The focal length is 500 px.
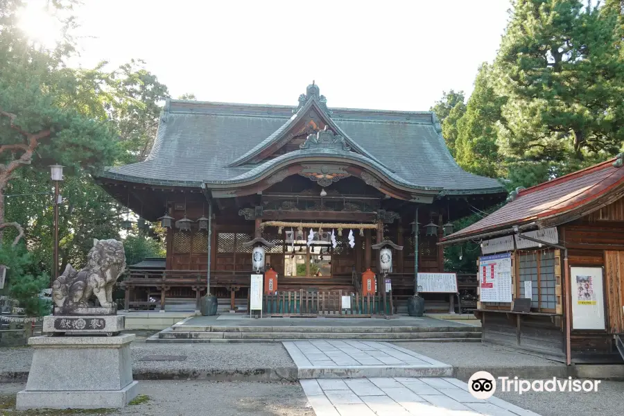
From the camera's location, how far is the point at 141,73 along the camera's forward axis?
111 feet

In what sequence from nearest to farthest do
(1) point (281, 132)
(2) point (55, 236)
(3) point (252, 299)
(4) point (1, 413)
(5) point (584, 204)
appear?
(4) point (1, 413) < (5) point (584, 204) < (2) point (55, 236) < (3) point (252, 299) < (1) point (281, 132)

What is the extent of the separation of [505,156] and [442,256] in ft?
16.7

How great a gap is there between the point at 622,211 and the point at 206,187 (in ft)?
35.6

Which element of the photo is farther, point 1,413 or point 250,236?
point 250,236

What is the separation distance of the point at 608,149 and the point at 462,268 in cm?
831

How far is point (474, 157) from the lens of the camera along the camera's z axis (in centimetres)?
2809

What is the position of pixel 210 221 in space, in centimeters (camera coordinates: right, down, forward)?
(-337, 45, 1659)

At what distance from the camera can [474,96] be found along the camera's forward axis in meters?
29.4

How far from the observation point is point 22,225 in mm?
20891

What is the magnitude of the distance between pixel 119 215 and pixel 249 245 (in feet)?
48.4

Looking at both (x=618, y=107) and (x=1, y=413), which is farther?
(x=618, y=107)

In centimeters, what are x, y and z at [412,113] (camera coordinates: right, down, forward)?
(491, -460, 2434)

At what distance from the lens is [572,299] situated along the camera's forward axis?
8766mm

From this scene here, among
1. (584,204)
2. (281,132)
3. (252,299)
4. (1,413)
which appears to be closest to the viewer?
(1,413)

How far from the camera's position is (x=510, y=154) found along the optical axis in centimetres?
1883

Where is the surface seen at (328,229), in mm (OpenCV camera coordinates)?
(585, 760, 17984)

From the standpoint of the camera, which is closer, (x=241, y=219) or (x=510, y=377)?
(x=510, y=377)

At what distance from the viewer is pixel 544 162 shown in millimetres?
17641

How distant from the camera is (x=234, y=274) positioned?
1744 cm

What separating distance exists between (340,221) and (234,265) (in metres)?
4.21

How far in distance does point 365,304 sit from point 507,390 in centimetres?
798

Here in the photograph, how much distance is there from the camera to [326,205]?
56.0 feet
